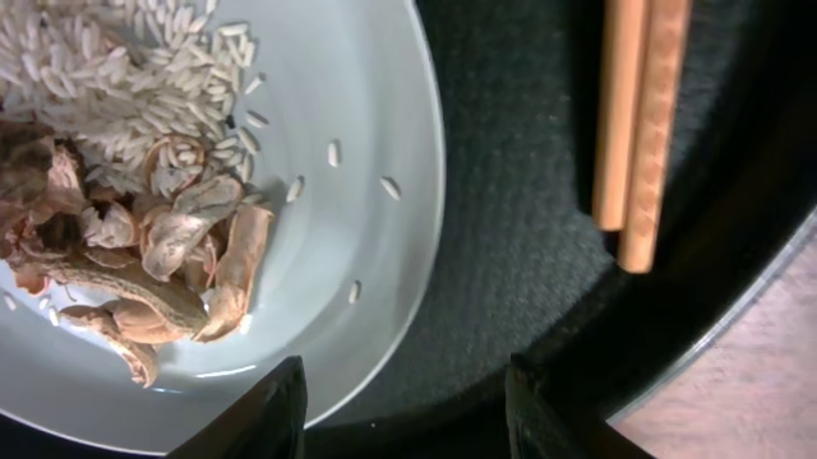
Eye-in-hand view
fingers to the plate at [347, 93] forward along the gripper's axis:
39 millimeters
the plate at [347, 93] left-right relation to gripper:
Left
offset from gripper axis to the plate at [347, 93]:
Left 15 millimeters; up 57 millimeters
